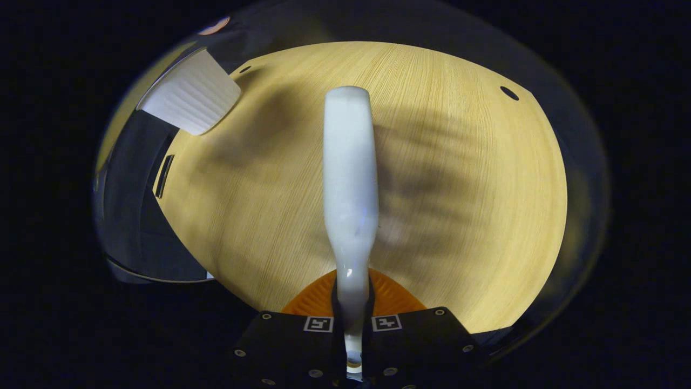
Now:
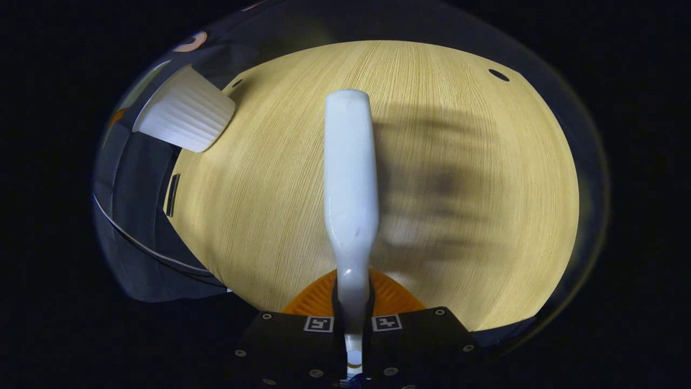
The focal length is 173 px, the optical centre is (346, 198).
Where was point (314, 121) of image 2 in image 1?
[322, 116]
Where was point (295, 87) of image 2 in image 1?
[305, 80]
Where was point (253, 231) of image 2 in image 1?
[246, 222]
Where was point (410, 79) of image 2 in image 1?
[421, 86]
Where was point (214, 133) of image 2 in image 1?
[215, 117]
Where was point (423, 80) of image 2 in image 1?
[434, 89]
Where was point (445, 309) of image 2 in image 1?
on the gripper
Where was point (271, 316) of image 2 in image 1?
on the gripper
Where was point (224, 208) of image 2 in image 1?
[218, 196]
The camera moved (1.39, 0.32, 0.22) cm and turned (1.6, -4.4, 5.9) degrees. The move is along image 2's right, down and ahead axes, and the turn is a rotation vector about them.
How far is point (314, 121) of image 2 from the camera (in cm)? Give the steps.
In image 1: (322, 116)
Lens distortion: too large to triangulate
Depth ≈ 21.7 cm
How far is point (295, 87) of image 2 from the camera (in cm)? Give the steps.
In image 1: (305, 80)
Lens distortion: too large to triangulate
Depth ≈ 24.9 cm
